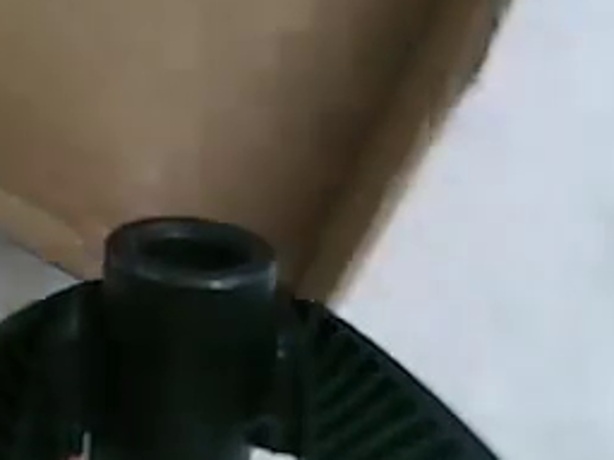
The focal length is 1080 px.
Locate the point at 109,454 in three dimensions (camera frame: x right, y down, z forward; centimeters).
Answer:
(-2.3, 2.5, 12.4)

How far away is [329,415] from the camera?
0.351ft

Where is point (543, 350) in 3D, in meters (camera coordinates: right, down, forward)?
(0.041, 0.021, 0.195)

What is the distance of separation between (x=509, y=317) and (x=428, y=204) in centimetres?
2.4

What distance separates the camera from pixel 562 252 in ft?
0.646

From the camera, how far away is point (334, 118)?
189 mm

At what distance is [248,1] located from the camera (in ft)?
0.616

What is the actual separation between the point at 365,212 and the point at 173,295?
0.185 ft

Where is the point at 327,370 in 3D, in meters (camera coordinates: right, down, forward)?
(0.002, 0.015, 0.114)

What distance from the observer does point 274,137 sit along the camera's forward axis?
0.188m

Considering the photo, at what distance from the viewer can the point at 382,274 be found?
0.635ft

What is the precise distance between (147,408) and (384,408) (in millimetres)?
27

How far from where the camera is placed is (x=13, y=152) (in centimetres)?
18.4

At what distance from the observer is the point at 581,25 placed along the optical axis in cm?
20.0

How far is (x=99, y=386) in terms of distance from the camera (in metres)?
0.123

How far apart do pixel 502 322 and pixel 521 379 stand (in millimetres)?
10

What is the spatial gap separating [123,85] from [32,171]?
2.2 centimetres
